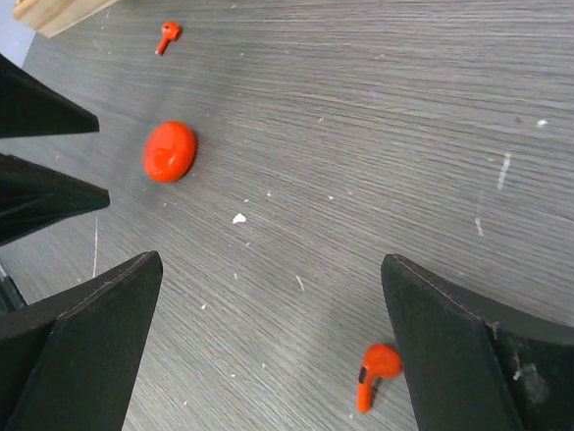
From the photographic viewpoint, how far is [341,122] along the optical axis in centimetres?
22.5

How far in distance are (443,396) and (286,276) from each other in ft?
0.432

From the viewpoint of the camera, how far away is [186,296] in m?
0.264

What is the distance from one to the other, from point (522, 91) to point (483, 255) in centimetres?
7.6

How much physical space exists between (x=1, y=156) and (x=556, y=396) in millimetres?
245

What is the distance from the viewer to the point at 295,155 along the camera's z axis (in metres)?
0.239

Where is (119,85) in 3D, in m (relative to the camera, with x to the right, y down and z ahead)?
(-0.175, -0.135, 0.395)

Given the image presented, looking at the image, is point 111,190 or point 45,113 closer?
point 45,113

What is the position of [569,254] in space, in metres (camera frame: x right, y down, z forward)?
(0.109, 0.015, 0.150)

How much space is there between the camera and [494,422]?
0.075 m

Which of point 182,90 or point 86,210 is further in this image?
point 182,90

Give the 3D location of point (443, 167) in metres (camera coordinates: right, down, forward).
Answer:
(0.074, -0.023, 0.186)

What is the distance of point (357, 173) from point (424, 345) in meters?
0.119

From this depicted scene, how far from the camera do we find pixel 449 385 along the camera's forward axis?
0.307 feet

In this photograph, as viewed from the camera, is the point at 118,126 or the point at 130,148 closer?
the point at 130,148

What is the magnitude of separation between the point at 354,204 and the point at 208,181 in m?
0.119

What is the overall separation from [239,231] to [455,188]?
0.132 m

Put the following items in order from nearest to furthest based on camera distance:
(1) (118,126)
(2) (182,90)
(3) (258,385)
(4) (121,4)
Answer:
(3) (258,385)
(2) (182,90)
(1) (118,126)
(4) (121,4)

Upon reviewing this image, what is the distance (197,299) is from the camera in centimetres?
25.8

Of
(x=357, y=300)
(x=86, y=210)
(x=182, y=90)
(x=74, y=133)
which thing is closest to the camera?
(x=357, y=300)

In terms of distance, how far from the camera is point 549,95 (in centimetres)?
16.7

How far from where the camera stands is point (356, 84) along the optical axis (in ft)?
0.740

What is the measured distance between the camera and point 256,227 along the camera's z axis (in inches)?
9.58
